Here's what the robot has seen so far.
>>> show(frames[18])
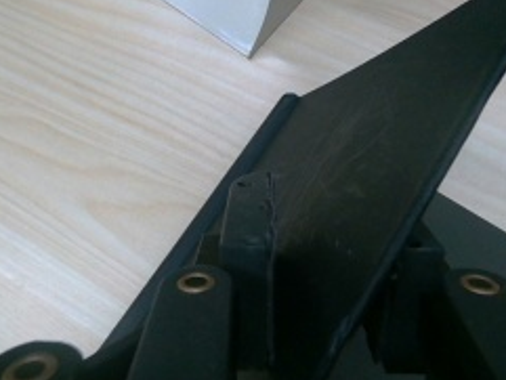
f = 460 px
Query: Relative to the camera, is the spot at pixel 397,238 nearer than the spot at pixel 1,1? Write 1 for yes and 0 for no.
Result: 1
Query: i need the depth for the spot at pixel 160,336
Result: 62 millimeters
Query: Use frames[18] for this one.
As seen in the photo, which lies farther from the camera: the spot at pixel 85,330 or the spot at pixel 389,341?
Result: The spot at pixel 85,330
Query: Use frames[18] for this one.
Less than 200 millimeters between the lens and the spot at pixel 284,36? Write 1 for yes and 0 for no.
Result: 0
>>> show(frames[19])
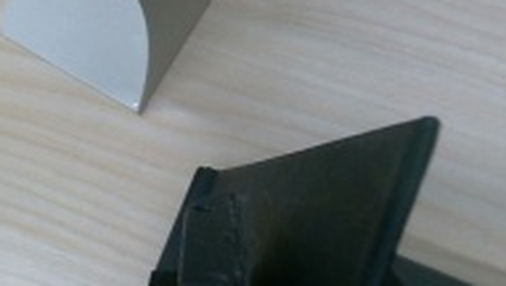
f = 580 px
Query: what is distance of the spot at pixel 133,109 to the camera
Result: 243 millimeters
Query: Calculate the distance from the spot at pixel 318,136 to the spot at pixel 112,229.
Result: 92 millimeters
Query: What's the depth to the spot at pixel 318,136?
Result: 232 millimeters
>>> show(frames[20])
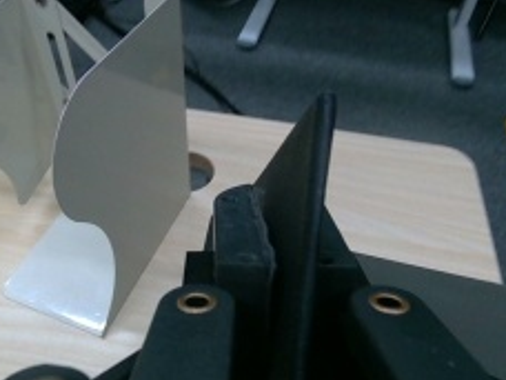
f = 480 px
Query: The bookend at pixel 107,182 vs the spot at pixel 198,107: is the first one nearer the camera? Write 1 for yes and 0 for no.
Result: 1
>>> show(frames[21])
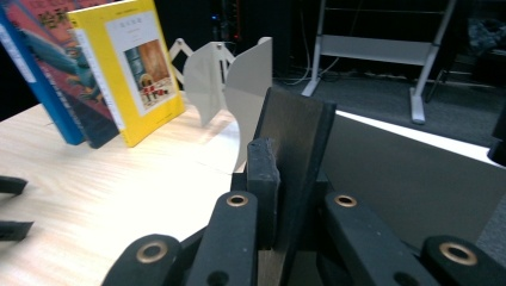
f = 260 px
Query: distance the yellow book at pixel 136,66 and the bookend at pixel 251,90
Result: 214 millimeters
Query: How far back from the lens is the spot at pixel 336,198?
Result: 74 millimeters
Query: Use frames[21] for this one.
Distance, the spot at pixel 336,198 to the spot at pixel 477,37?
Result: 2039 millimeters
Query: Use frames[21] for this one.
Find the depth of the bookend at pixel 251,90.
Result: 373 millimeters
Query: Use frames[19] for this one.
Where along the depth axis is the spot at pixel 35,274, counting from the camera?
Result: 233 millimeters
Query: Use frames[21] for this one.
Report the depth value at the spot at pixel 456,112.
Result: 1701 millimeters
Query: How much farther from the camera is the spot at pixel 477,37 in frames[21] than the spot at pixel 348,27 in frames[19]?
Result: 1272 millimeters
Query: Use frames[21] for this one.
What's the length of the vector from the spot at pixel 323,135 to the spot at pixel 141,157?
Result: 426 millimeters
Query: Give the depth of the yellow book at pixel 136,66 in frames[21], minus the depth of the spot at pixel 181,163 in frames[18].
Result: 194 millimeters
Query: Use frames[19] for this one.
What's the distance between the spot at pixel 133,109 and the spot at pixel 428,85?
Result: 119 millimeters
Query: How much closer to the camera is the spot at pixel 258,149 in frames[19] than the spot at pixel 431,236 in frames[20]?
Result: 145 millimeters
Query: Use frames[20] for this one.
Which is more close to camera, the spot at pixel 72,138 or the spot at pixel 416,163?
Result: The spot at pixel 72,138
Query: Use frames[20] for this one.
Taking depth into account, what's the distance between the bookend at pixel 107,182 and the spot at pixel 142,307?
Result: 111 millimeters
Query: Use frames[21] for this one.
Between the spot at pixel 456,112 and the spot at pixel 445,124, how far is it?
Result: 205 millimeters
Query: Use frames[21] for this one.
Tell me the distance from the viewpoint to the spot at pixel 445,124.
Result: 1594 millimeters
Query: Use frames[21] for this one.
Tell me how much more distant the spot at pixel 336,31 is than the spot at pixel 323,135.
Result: 1821 millimeters
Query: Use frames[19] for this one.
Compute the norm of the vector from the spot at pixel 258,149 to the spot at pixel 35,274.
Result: 107 millimeters
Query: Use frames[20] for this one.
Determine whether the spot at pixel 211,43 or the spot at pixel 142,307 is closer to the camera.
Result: The spot at pixel 142,307
